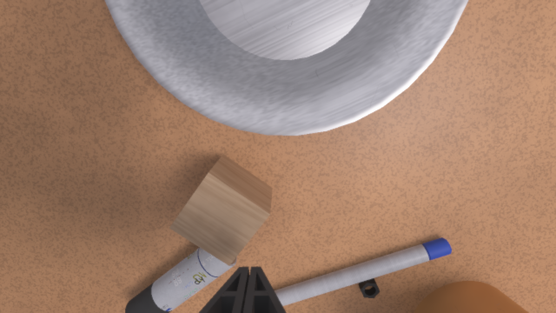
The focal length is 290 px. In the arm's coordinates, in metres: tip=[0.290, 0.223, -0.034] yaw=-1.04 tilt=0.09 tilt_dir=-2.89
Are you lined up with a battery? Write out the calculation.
Battery: at (179, 283)
Spot straight below the gripper: (261, 215)
Gap right in the image ≈ -0.041 m
Gap up in the image ≈ -0.028 m
Image right, in the arm's axes = (cos(yaw), sin(yaw)) = (cos(-1.04), sin(-1.04)) = (0.506, -0.862)
Image up, in the arm's axes = (-sin(yaw), cos(yaw)) = (0.862, 0.506)
Move = gap right · image right + gap up · image up = -0.041 · (0.506, -0.862) + (-0.028) · (0.862, 0.506) = (-0.045, 0.021) m
New position = tip + move = (0.290, 0.223) + (-0.045, 0.021) = (0.245, 0.244) m
Length of the move = √((-0.045)² + 0.021²) = 0.050 m
Lined up (within 0.02 m)? 0.050 ≥ 0.02, so no
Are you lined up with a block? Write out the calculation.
Block: at (225, 210)
Spot straight below the gripper: (261, 215)
Gap right in the image ≈ -0.012 m
Gap up in the image ≈ 0.017 m
Image right, in the arm's axes = (cos(yaw), sin(yaw)) = (cos(-1.04), sin(-1.04)) = (0.506, -0.862)
Image up, in the arm's axes = (-sin(yaw), cos(yaw)) = (0.862, 0.506)
Move = gap right · image right + gap up · image up = -0.012 · (0.506, -0.862) + 0.017 · (0.862, 0.506) = (0.009, 0.019) m
New position = tip + move = (0.290, 0.223) + (0.009, 0.019) = (0.299, 0.242) m
Length of the move = √(0.009² + 0.019²) = 0.021 m
Lined up (within 0.02 m)? 0.021 ≥ 0.02, so no
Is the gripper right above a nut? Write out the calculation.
Nut: at (369, 291)
Spot straight below the gripper: (261, 215)
Gap right in the image ≈ 0.061 m
Gap up in the image ≈ -0.046 m
Image right, in the arm's axes = (cos(yaw), sin(yaw)) = (cos(-1.04), sin(-1.04)) = (0.506, -0.862)
Image up, in the arm's axes = (-sin(yaw), cos(yaw)) = (0.862, 0.506)
Move = gap right · image right + gap up · image up = 0.061 · (0.506, -0.862) + (-0.046) · (0.862, 0.506) = (-0.009, -0.076) m
New position = tip + move = (0.290, 0.223) + (-0.009, -0.076) = (0.281, 0.147) m
Length of the move = √((-0.009)² + (-0.076)²) = 0.077 m
Lined up (within 0.02 m)? 0.077 ≥ 0.02, so no
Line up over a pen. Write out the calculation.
Pen: at (364, 271)
Spot straight below the gripper: (261, 215)
Gap right in the image ≈ 0.055 m
Gap up in the image ≈ -0.029 m
Image right, in the arm's axes = (cos(yaw), sin(yaw)) = (cos(-1.04), sin(-1.04)) = (0.506, -0.862)
Image up, in the arm's axes = (-sin(yaw), cos(yaw)) = (0.862, 0.506)
Move = gap right · image right + gap up · image up = 0.055 · (0.506, -0.862) + (-0.029) · (0.862, 0.506) = (0.003, -0.062) m
New position = tip + move = (0.290, 0.223) + (0.003, -0.062) = (0.293, 0.161) m
Length of the move = √(0.003² + (-0.062)²) = 0.062 m
Lined up before the move (within 0.02 m)? 0.062 ≥ 0.02, so no
